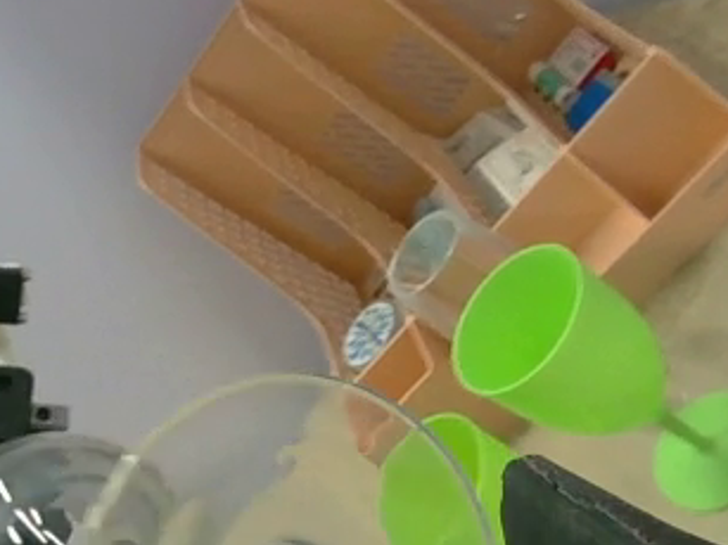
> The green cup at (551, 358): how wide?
about 7 centimetres
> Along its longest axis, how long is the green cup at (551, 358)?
about 11 centimetres
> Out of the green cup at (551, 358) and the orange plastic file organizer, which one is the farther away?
the orange plastic file organizer
